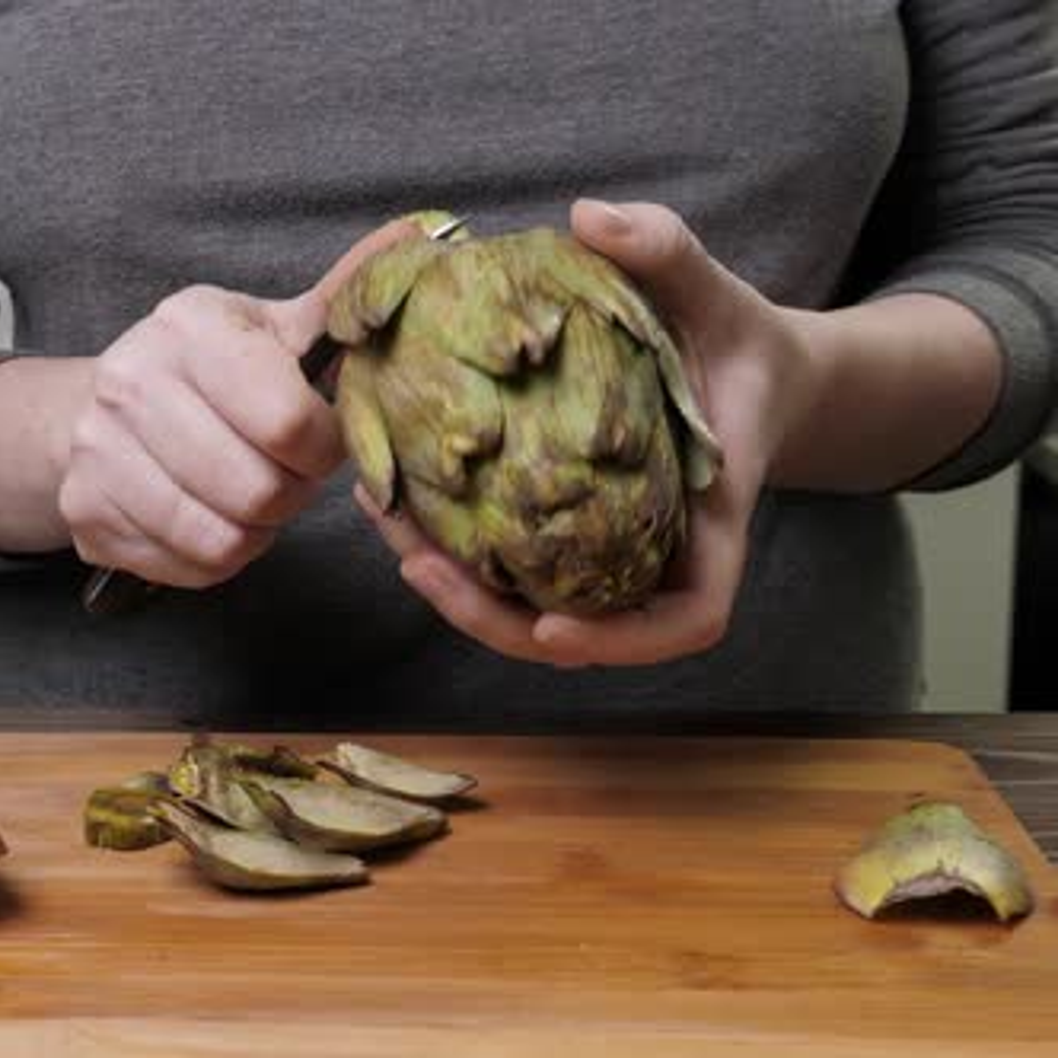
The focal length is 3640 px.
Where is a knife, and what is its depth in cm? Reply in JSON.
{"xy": [135, 587], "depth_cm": 112.3}
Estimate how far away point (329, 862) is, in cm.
93.4
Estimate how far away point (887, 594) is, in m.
1.214
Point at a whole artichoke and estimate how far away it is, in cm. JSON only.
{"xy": [524, 412], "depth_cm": 89.6}
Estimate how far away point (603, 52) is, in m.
1.136
